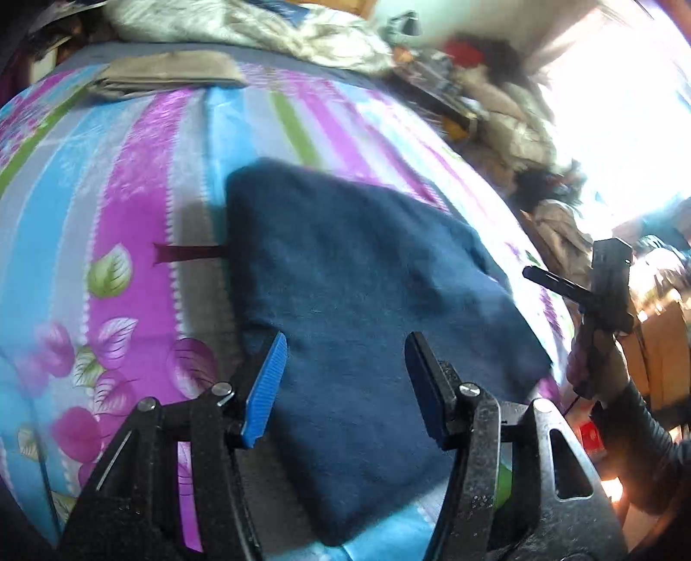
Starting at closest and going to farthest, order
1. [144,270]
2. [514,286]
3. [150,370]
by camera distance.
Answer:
[150,370] → [144,270] → [514,286]

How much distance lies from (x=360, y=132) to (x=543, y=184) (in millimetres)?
1305

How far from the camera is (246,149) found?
0.275 meters

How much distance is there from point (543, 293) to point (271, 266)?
507 millimetres

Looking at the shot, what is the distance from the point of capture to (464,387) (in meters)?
0.070

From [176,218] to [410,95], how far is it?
4.194ft

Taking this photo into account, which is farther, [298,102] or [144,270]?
[298,102]

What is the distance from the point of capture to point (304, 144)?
0.336m

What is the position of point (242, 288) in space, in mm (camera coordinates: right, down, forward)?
(-66, 8, 168)

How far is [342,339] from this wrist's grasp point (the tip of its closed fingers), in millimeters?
40

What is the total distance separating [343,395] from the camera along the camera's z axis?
0.147 metres

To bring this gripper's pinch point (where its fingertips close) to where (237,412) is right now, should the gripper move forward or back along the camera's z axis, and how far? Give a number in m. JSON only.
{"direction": "back", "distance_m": 0.066}

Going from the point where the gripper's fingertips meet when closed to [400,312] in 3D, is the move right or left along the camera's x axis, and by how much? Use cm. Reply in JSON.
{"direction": "right", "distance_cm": 4.6}

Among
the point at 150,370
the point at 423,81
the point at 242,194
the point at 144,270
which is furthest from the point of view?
the point at 423,81

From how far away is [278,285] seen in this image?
17.1 centimetres

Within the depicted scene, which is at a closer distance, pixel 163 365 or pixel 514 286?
pixel 163 365

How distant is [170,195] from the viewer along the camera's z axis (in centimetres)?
19.6

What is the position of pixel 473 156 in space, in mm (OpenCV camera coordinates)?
(809, -738, 1363)

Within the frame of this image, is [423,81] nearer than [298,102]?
No

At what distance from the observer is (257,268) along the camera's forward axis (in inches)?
6.77

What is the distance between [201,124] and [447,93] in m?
1.594

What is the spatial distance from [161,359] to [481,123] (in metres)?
1.750

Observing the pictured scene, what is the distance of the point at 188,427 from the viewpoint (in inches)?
2.28

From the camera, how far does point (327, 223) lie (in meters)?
0.211

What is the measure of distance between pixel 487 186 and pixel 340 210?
604mm

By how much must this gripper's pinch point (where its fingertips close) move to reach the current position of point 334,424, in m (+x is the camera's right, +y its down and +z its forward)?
(-0.004, 0.048, 0.001)

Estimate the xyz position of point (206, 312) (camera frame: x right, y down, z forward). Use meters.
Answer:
(-0.091, 0.024, 0.160)
